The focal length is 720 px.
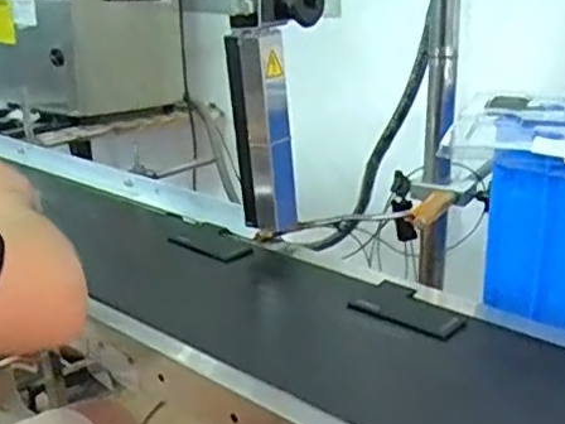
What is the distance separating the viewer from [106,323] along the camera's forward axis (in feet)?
2.074

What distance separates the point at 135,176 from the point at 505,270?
52.7cm

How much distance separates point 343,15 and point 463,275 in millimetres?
760

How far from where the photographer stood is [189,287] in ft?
2.657

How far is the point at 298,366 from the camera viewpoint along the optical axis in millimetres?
847

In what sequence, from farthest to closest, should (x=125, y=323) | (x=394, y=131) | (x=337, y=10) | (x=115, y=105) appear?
(x=115, y=105) → (x=337, y=10) → (x=394, y=131) → (x=125, y=323)

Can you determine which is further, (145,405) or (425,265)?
(145,405)

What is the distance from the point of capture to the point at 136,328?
2.121 feet

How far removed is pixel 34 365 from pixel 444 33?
1.329 m

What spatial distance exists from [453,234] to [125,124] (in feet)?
3.325

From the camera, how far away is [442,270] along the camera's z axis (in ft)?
3.562

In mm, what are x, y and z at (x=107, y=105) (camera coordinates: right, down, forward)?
(-561, -342, 2347)

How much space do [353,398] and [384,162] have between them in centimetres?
57.6

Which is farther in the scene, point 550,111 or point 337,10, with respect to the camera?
point 337,10

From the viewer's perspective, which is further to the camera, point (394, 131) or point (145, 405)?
point (145, 405)

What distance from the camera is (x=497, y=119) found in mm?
809

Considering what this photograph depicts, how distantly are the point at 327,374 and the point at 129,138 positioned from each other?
1.373m

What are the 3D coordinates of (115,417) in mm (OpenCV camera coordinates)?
(-204, 251, 886)

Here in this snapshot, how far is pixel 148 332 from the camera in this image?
2.103 feet

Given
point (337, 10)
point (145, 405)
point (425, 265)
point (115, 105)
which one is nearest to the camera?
point (425, 265)

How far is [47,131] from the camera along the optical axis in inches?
66.16

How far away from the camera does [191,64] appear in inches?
88.58

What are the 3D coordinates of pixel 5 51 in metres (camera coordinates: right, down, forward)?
(-0.784, -0.455, 2.081)
